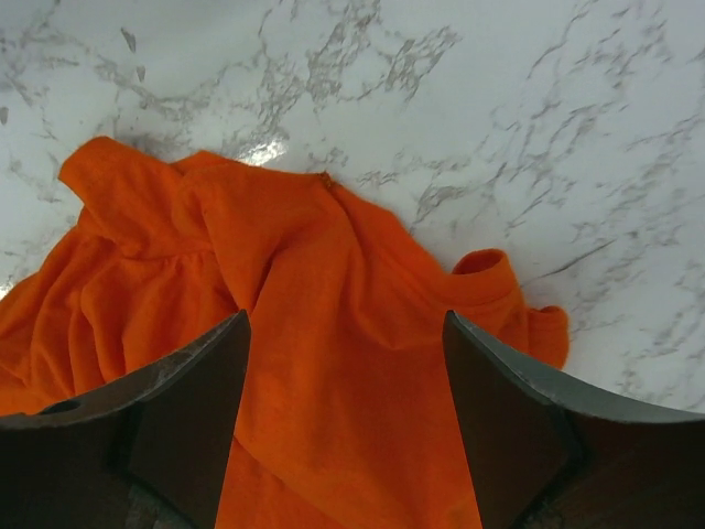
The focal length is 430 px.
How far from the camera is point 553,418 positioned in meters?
0.071

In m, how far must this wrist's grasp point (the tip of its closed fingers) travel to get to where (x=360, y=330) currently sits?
0.091

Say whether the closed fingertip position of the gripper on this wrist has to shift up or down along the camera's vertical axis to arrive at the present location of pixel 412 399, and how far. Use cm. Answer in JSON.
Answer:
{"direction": "down", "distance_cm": 5.3}

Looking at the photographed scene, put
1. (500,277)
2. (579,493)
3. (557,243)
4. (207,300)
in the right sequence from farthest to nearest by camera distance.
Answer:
(557,243) → (207,300) → (500,277) → (579,493)

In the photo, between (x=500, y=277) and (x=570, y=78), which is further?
(x=570, y=78)

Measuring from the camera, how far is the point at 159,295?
24.8 cm

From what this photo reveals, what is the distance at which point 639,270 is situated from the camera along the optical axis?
0.854 ft

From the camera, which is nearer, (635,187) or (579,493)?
(579,493)

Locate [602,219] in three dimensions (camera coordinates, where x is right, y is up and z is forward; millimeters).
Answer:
(152, 28, 258)

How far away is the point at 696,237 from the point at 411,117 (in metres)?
0.187

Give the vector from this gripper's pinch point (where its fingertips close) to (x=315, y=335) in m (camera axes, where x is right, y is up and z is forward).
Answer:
(-0.016, -0.016, 0.075)

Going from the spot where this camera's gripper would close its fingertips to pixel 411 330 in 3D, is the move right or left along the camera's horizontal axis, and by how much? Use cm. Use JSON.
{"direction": "right", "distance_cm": 3.5}

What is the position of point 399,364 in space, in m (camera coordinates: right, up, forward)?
(0.027, -0.055, 0.240)

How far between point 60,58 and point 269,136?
13.6 centimetres

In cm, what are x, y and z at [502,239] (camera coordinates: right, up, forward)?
(9.2, 1.6, 26.1)

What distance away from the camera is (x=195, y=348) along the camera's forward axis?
4.38 inches

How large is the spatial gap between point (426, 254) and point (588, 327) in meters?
0.115

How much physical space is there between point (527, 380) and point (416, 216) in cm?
18.0

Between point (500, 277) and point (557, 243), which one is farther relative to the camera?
point (557, 243)

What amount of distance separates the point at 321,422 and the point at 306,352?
0.038 meters

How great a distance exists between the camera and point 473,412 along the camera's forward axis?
11.7cm

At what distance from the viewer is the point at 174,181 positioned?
0.247 metres

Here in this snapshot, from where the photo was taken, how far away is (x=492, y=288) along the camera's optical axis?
220 mm

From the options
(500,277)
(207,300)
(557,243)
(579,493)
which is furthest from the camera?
(557,243)

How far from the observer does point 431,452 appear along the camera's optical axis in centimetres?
23.4

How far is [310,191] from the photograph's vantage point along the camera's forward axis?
9.71 inches
